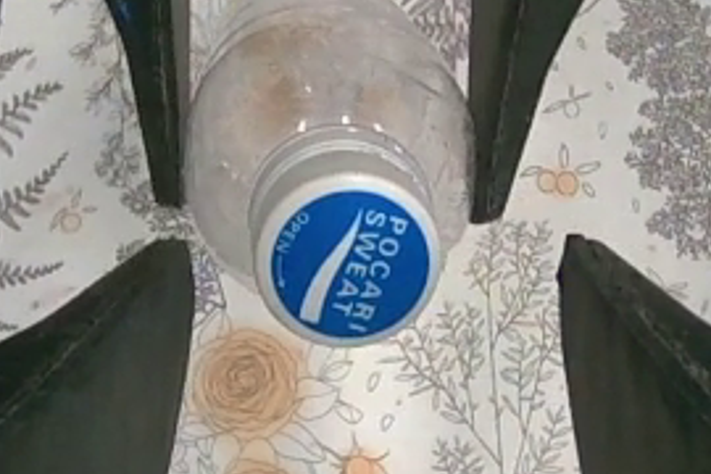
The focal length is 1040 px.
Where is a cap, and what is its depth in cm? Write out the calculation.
Pixel: (346, 243)
Edges: (347, 132), (347, 343)
Apparent size = 343 - 132 = 211 px
Real size ≈ 3.4 cm
Depth = focal length · real size / apparent size = 1040 · 3.4 / 211 = 16.8 cm
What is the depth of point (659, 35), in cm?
43.5
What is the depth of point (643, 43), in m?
0.433
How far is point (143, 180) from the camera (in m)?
0.402
